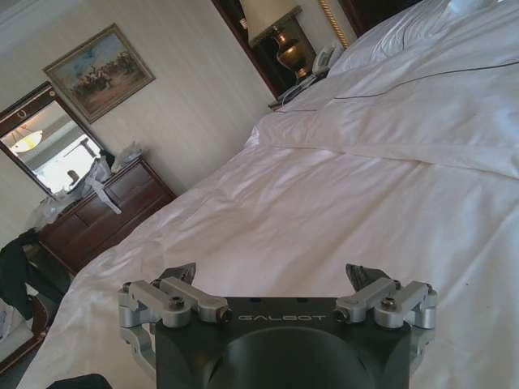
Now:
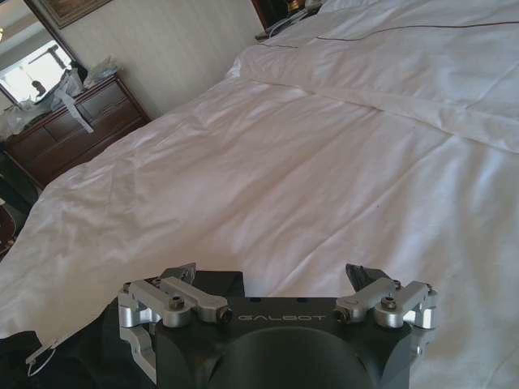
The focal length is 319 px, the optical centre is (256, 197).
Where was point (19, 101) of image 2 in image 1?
[53, 192]
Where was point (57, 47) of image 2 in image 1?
[88, 139]
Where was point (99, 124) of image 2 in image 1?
[126, 205]
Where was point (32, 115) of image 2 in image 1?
[65, 204]
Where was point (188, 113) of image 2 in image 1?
[212, 186]
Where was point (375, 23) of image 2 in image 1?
[395, 76]
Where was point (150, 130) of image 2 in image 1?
[176, 208]
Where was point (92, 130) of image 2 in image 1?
[120, 212]
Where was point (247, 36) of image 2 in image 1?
[260, 106]
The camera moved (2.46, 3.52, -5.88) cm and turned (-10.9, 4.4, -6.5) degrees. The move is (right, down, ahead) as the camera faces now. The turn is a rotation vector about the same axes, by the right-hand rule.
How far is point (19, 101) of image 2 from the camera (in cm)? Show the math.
Same point in image 1: (53, 192)
Lens distortion: small
Corrected for the turn = (53, 192) rotated by (10.9, -4.4, 6.5) degrees = (16, 102)
Parallax in x = 16 - 19 = -3 px, too small to triangulate
Estimated depth: about 286.0 cm
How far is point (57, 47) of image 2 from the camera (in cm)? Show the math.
Same point in image 1: (88, 139)
Lens distortion: small
Corrected for the turn = (88, 139) rotated by (10.9, -4.4, 6.5) degrees = (56, 46)
Parallax in x = 56 - 57 = -1 px, too small to triangulate
Estimated depth: about 286.4 cm
